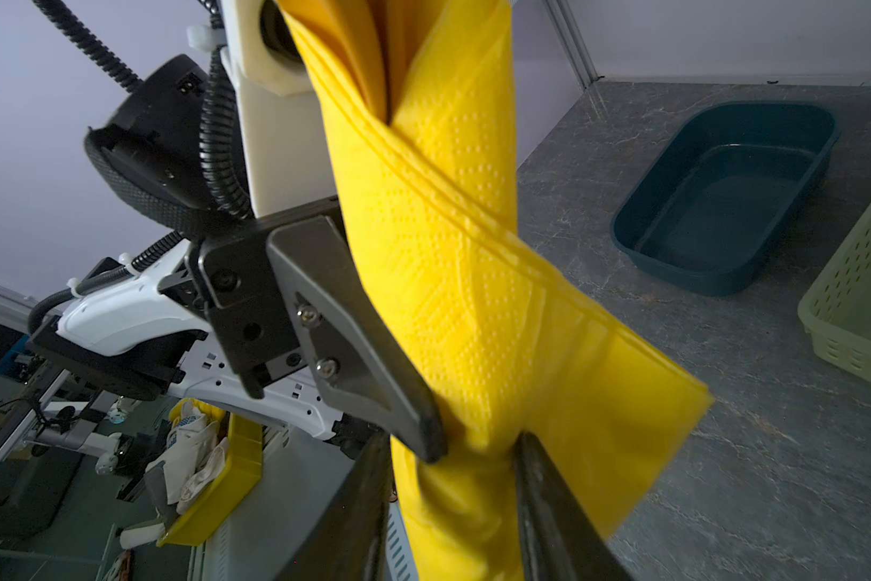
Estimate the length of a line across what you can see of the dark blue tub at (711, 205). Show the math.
Actual size ≈ 17.9 cm
Opposite edges: (667, 145), (786, 225)
Apparent size = √((786 - 667)² + (225 - 145)²) = 143 px
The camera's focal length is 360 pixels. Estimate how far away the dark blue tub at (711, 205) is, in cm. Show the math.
Distance = focal length × actual size / apparent size = 360 × 17.9 / 143 = 45.1 cm
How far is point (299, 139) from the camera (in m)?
0.124
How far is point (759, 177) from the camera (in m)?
0.462
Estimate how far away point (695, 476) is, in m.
0.345
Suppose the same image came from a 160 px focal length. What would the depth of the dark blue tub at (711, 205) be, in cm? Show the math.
Distance = focal length × actual size / apparent size = 160 × 17.9 / 143 = 20.0 cm
